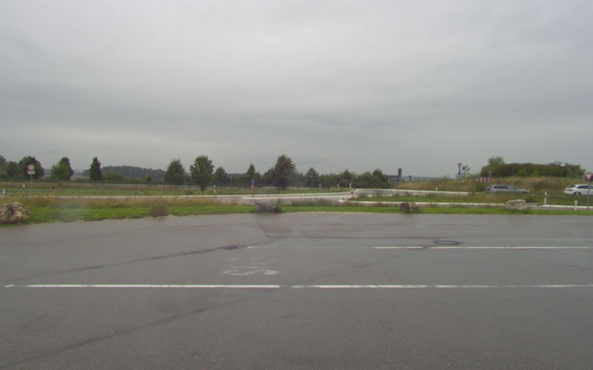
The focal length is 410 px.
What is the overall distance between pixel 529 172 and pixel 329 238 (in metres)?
70.0

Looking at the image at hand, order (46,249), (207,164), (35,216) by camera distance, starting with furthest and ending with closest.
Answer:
(207,164)
(35,216)
(46,249)

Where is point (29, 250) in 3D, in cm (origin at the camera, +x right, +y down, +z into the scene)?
(-562, 134, 811)

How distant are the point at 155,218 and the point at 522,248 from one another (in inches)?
460

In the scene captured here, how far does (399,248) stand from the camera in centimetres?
996

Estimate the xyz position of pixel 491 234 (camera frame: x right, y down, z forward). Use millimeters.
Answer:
(5706, 1416, 12604)

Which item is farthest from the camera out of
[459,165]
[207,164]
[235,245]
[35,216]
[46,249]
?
[207,164]

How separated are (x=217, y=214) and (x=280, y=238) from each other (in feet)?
19.9

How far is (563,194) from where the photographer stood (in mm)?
49992

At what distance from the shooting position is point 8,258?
7372mm

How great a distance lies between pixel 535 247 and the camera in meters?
10.4

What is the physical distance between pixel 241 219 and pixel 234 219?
0.30 meters

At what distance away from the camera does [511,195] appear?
46122 millimetres

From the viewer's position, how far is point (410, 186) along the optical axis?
73.1 meters

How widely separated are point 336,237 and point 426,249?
2.39 m

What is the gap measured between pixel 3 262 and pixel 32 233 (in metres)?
3.78

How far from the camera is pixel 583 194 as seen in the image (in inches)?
1934

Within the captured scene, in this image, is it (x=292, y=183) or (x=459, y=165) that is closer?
(x=459, y=165)

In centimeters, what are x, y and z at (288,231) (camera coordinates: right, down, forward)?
(-28, 139, 1263)

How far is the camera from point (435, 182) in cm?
7086

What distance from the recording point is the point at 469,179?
74.2m

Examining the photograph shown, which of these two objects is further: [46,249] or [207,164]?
[207,164]

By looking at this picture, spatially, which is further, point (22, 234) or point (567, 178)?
point (567, 178)
